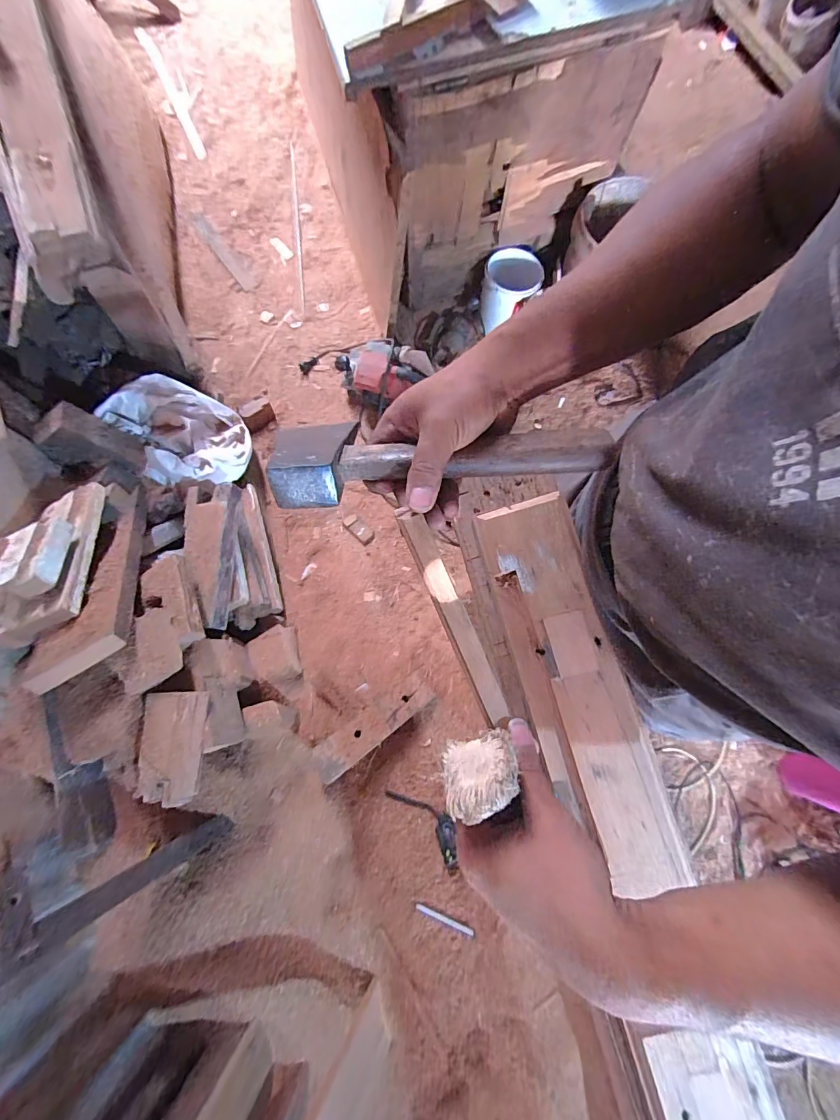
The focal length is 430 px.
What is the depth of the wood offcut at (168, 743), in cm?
78.1
